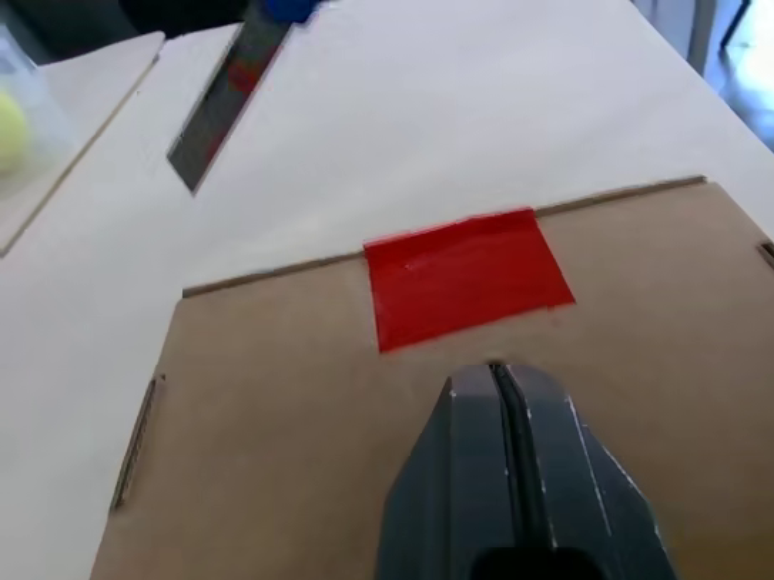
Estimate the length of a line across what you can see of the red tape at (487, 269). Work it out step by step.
Physical size ≈ 4.3 cm
Opposite edges: (373, 298), (550, 253)
Size in pixels = √((550 - 373)² + (298 - 253)²) = 183 px
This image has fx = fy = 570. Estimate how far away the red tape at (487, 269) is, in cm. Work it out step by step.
Depth = focal length × physical size / size in pixels = 570 × 4.3 / 183 = 13.4 cm
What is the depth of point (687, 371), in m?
0.106
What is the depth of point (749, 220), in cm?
13.4
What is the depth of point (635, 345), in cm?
11.2
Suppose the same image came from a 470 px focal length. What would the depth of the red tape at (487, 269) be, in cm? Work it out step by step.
Depth = focal length × physical size / size in pixels = 470 × 4.3 / 183 = 11.0 cm
